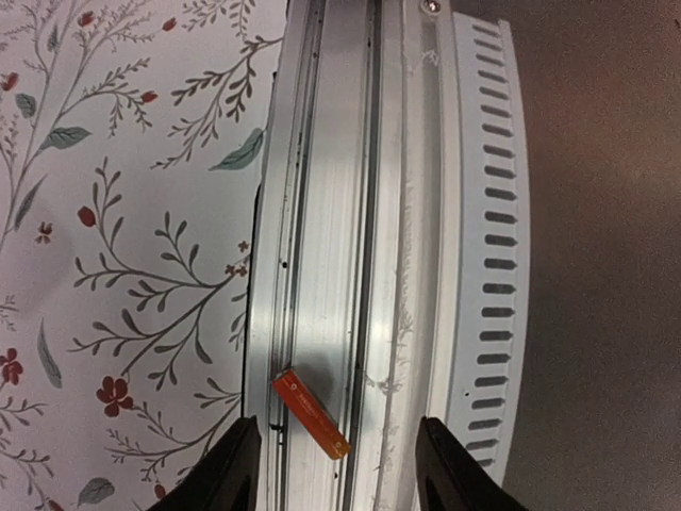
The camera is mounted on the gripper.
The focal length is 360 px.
distance from camera to the spot at (387, 62)? No need to be exact.
Answer:
160 mm.
Let me know the depth of the rail located at (331, 213). No need to be exact.
Answer:
149 mm.
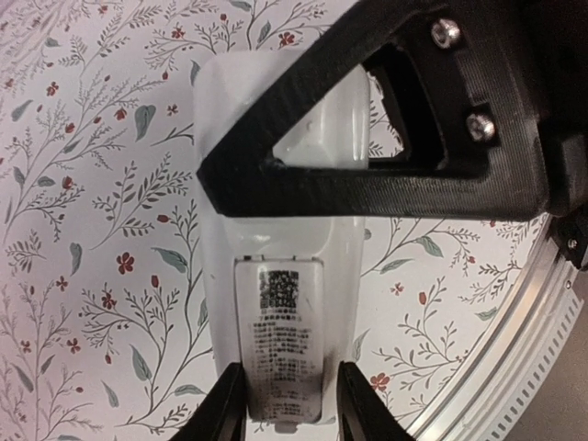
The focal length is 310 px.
distance from camera to the spot at (183, 207)? No need to be exact.
Answer:
234 mm.
Let me know the depth of the spot at (235, 299). No need to be exact.
Answer:
86 mm.
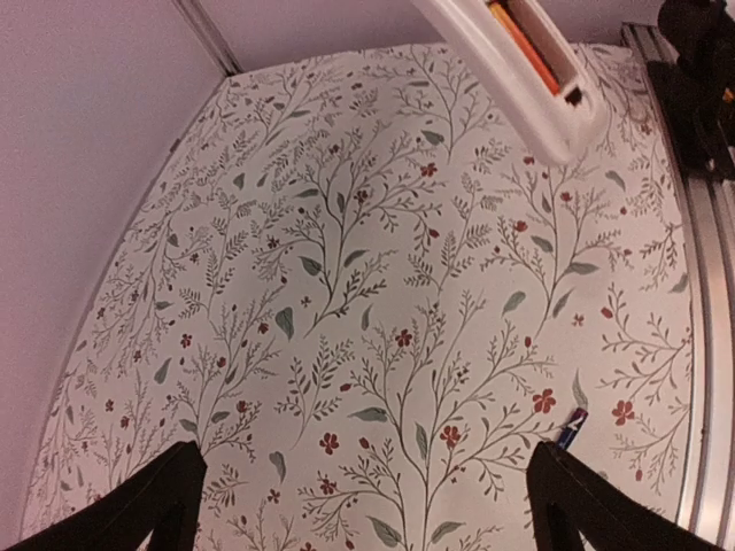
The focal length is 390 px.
distance from camera to the dark battery located at (571, 427)? No need to be exact.
Answer:
240 mm.
Let me know the depth of the remote located at (505, 63). No need to be exact.
Answer:
126 mm.
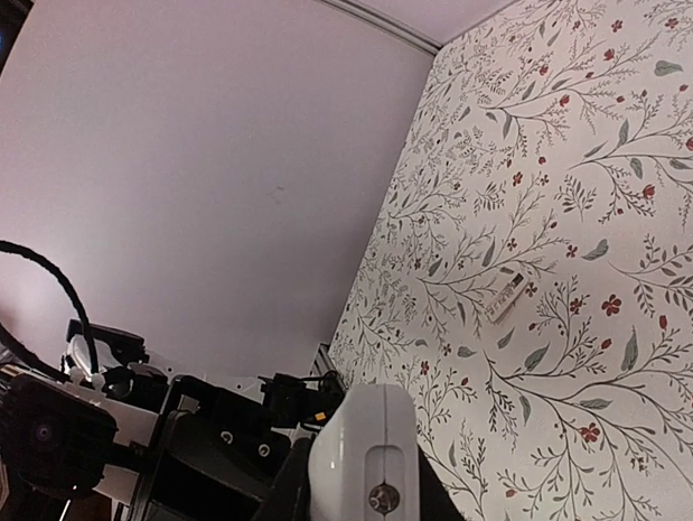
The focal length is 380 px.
distance from camera to the small white battery cover located at (505, 296)? No need to be exact.
Answer:
355 mm.
Let me know the depth of the spot at (329, 24). No need to be exact.
Answer:
730 mm.
